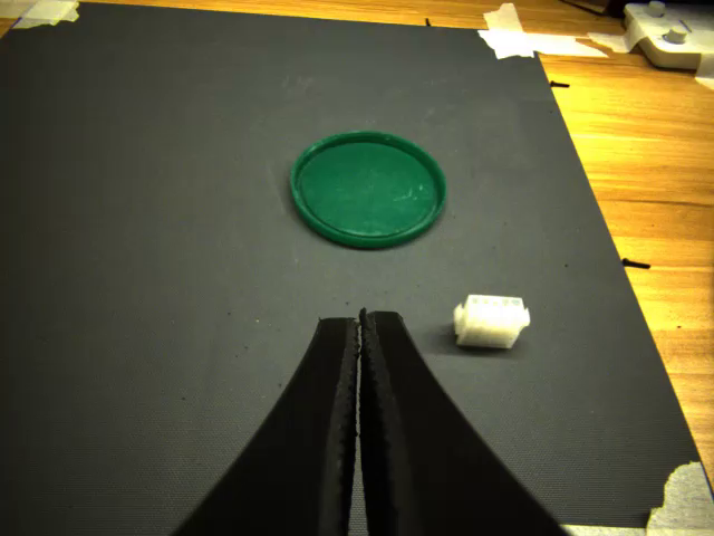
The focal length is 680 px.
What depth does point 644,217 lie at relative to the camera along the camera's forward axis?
0.377 metres

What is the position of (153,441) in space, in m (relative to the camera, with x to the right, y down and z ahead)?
(-0.082, 0.069, 0.272)

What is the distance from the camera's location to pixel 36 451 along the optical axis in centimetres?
26.5

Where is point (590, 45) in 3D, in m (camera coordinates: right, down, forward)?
(0.164, -0.158, 0.483)

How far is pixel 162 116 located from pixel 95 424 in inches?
7.67

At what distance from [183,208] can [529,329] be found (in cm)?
18.5

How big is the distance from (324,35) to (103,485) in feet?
1.063

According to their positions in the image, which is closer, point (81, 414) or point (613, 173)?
point (81, 414)

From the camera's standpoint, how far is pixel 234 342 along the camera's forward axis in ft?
0.996

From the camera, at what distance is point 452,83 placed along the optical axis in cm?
44.2

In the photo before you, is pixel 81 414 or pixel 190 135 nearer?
pixel 81 414

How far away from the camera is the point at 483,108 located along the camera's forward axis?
0.425 meters

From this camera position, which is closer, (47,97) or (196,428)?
(196,428)

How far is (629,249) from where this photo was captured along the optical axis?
0.361m

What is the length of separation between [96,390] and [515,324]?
181 millimetres

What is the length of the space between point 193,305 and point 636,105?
31.0cm

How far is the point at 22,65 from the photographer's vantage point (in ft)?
1.367

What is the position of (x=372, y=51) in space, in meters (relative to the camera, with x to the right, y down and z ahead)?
(0.009, -0.145, 0.456)

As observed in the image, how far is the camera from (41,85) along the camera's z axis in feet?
1.331

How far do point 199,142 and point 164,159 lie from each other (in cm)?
2.3

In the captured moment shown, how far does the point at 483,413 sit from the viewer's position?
29.1cm
